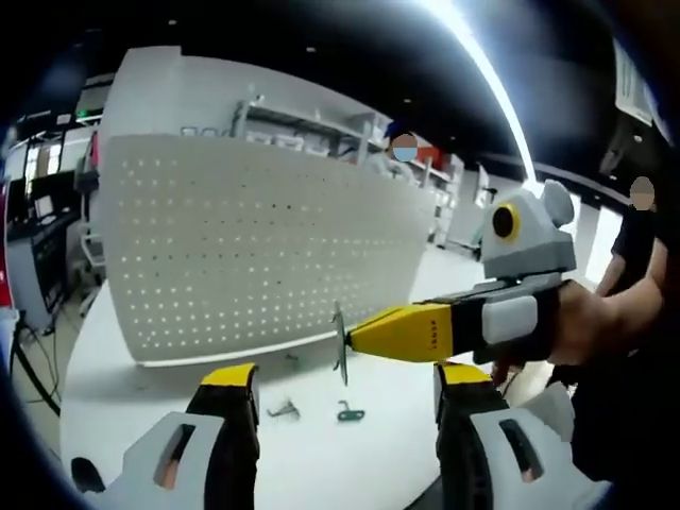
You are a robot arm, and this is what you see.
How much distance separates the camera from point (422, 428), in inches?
It's roughly 11.2 in from the lens.
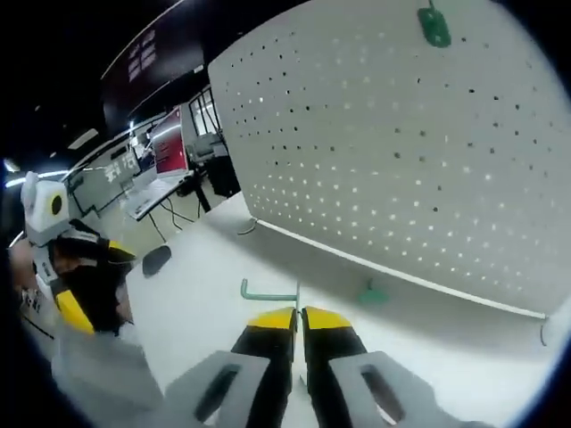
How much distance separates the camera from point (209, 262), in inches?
It's roughly 13.9 in from the lens.
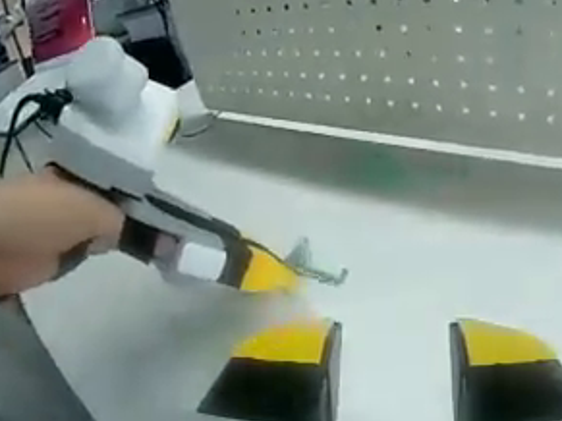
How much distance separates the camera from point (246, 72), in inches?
It's roughly 19.1 in from the lens.
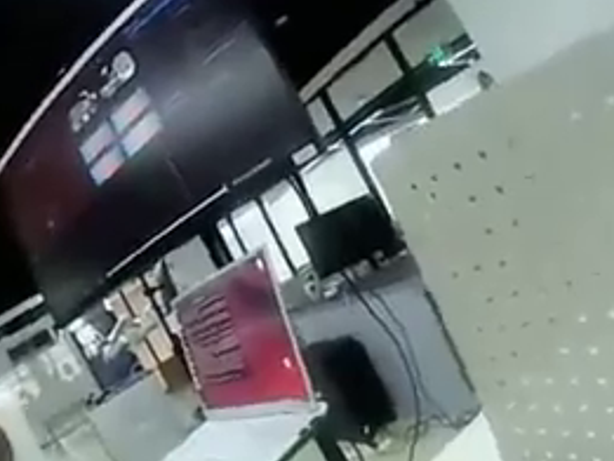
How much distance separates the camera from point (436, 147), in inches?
It's roughly 14.3 in from the lens.
